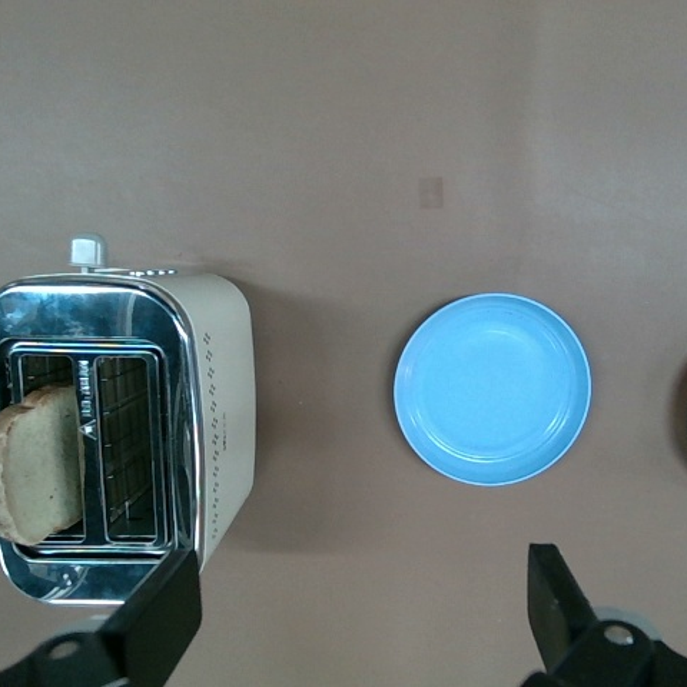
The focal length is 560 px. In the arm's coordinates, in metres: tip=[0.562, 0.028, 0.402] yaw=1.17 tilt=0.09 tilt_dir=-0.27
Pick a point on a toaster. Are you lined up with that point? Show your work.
Toaster: at (113, 431)
Where the gripper would land: (387, 341)
Gap right in the picture ≈ -0.202 m
Gap up in the picture ≈ -0.037 m
Picture right, in the arm's axes = (cos(yaw), sin(yaw)) = (cos(1.17), sin(1.17)) = (0.390, 0.921)
Picture up, in the arm's axes = (-sin(yaw), cos(yaw)) = (-0.921, 0.390)
Move = gap right · picture right + gap up · picture up = -0.202 · (0.390, 0.921) + (-0.037) · (-0.921, 0.390) = (-0.045, -0.200) m
Goal = tip + move = (0.562, 0.028) + (-0.045, -0.200) = (0.517, -0.172) m
Length of the move = √((-0.045)² + (-0.200)²) = 0.205 m
Lined up (within 0.02 m)? 0.205 ≥ 0.02, so no
